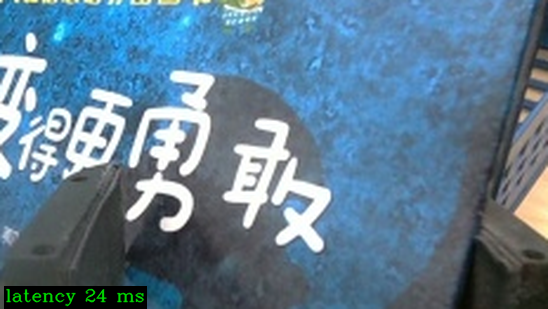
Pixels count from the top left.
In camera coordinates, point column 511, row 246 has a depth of 7.3 cm.
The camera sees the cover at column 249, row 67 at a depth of 9.5 cm.
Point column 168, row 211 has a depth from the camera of 9.2 cm.
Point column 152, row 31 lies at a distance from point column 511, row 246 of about 8.1 cm.
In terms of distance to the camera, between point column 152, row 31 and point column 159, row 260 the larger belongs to point column 152, row 31.
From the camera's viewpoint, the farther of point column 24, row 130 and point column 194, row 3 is point column 24, row 130.
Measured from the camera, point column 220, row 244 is 8.6 cm away.
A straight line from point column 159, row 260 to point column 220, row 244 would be 1.3 cm long.
